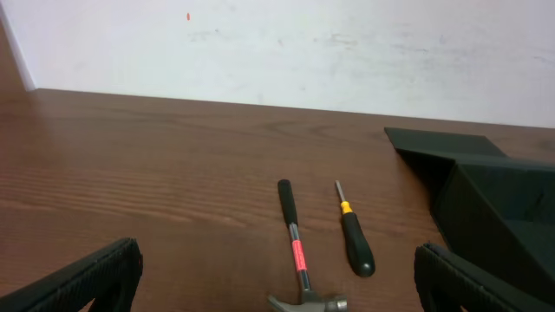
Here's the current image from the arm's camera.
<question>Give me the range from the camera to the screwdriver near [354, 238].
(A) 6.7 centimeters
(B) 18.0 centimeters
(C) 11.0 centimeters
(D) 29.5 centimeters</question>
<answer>(D)</answer>
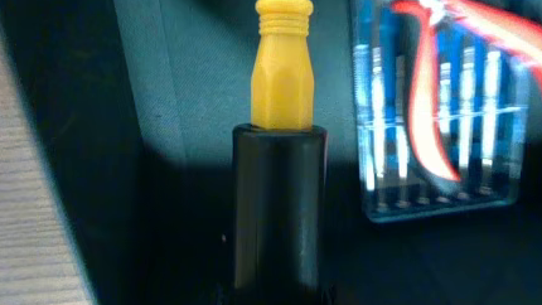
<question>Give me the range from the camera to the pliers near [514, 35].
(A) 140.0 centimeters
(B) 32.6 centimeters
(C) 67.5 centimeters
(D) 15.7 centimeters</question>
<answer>(D)</answer>
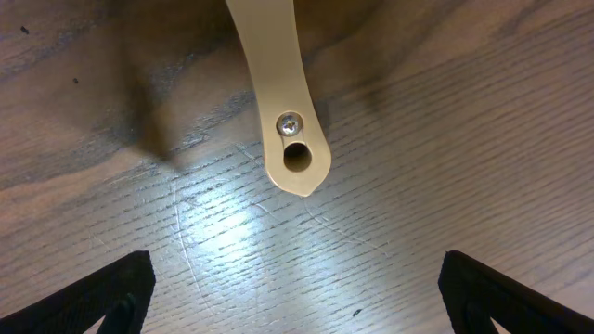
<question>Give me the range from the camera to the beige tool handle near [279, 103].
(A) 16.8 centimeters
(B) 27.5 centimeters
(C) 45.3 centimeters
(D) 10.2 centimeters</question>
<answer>(D)</answer>
